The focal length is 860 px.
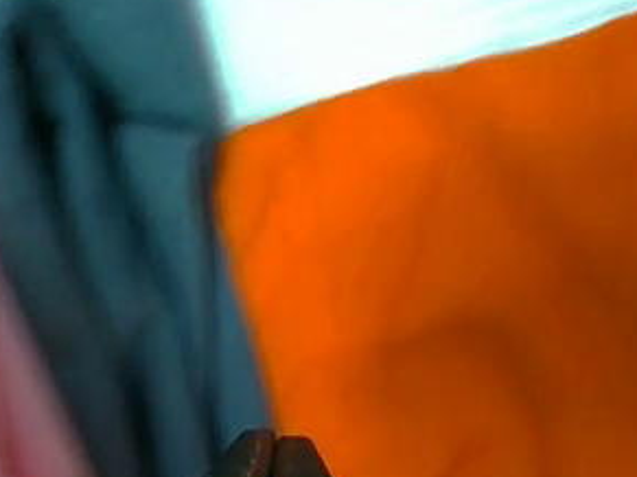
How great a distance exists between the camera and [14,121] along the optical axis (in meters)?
0.156

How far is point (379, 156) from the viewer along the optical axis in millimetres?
155

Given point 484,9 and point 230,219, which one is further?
point 230,219

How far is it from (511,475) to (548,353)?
25mm

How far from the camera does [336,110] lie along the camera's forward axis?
0.519 ft

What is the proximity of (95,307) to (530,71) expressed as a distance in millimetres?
89

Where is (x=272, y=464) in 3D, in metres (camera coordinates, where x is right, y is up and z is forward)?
(-0.007, -0.032, 0.120)

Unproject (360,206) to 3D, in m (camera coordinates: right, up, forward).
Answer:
(0.008, 0.005, 0.158)

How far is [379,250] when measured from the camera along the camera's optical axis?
15.7cm

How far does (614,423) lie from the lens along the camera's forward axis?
0.467 feet

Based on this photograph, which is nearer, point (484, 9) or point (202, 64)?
point (484, 9)

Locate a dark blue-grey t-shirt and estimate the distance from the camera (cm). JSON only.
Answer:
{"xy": [88, 206], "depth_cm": 16.0}

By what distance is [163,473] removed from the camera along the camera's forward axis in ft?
0.540

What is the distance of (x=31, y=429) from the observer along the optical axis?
5.76 inches

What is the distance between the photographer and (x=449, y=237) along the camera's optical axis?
15.1 cm

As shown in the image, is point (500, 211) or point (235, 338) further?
point (235, 338)

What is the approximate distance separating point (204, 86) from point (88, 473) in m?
0.076

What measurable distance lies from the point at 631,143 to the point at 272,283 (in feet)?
0.229
